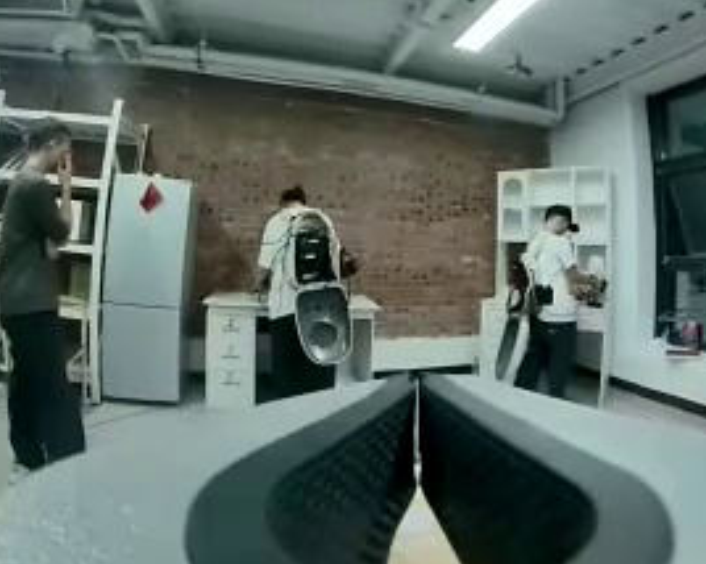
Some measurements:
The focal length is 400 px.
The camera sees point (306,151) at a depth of 3.3 metres.
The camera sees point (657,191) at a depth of 2.7 metres.
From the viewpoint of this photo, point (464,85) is 3.6 metres away.
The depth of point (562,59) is 2.8 metres.
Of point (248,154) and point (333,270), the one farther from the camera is point (248,154).
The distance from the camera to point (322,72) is 2.8 metres.
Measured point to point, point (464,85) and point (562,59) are 1.1 metres apart.
